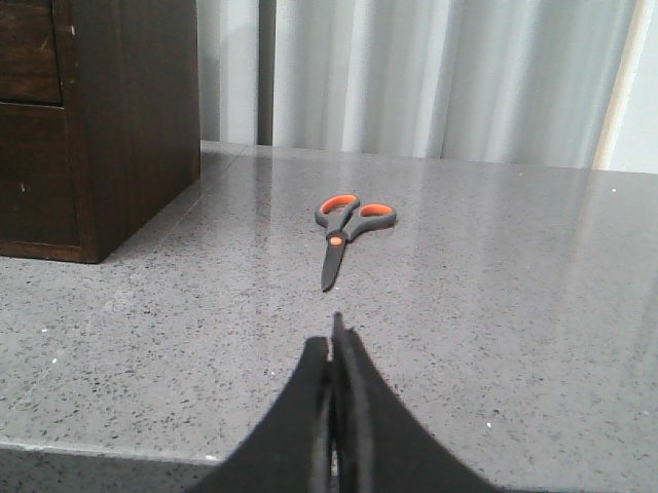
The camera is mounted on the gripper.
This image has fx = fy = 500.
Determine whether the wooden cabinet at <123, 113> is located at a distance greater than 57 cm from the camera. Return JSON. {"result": false}
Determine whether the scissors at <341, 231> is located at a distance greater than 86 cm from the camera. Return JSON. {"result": false}
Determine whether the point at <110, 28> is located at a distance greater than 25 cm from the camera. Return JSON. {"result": true}
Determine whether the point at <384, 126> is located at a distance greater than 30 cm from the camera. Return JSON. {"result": true}
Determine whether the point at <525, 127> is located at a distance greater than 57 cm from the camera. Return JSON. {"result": true}
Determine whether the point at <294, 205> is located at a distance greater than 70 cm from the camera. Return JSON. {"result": false}
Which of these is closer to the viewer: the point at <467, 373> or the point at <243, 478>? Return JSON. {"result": "point at <243, 478>"}
